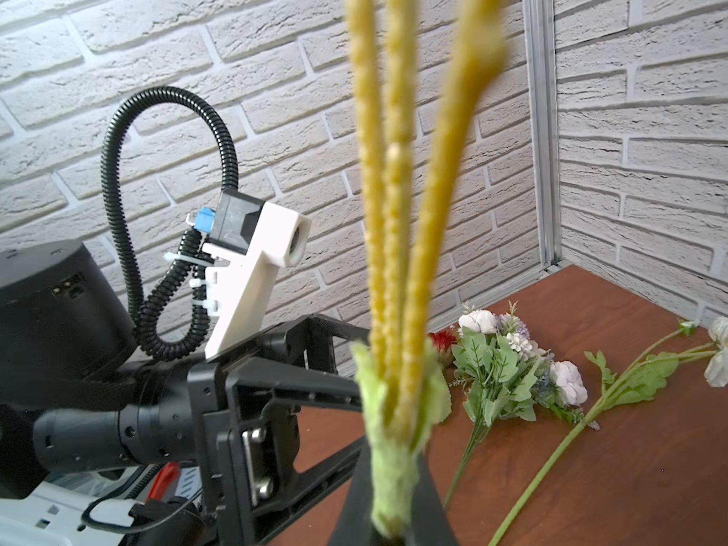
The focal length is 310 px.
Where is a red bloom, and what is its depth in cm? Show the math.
Location: (443, 338)
Edges: (440, 331), (452, 362)
Span in the image = sqrt((452 - 440)^2 + (362 - 331)^2) = 33 px
Physical span: about 5.3 cm
Distance = focal length * physical span / span in the image = 310 * 5.3 / 33 = 49.8 cm
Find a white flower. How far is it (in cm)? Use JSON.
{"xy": [565, 374], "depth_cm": 42.3}
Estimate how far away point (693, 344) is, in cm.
45.1
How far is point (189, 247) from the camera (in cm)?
18.0
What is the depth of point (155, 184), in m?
0.465
